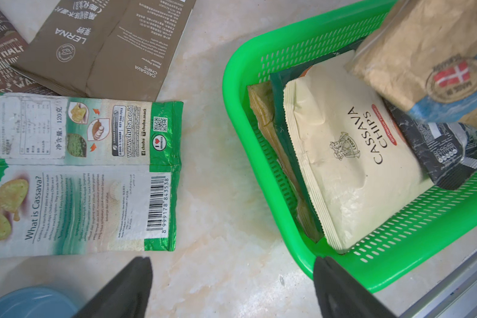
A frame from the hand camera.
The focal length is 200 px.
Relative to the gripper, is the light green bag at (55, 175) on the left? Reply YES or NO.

YES

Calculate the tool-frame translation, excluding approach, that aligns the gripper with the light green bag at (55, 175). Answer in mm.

left: 209 mm / down: 55 mm

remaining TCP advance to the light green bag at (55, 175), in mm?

144 mm

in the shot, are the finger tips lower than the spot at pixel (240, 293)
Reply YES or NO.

NO

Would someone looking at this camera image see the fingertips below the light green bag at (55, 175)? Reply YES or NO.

YES

